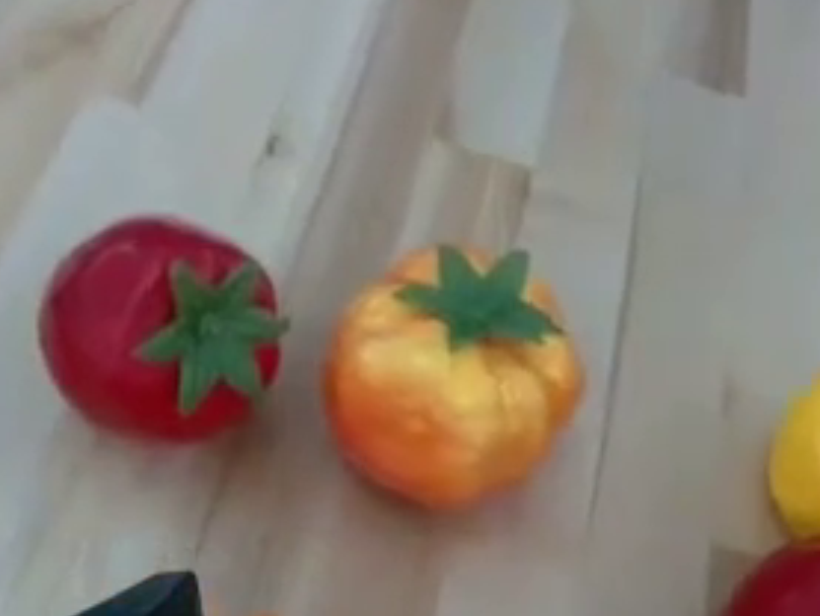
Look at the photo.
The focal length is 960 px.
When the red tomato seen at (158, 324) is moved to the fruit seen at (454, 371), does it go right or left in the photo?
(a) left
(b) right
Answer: (b) right
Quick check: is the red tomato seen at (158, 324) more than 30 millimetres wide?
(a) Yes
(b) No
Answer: (a) Yes
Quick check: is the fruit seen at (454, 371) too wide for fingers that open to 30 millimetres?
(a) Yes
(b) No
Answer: (a) Yes
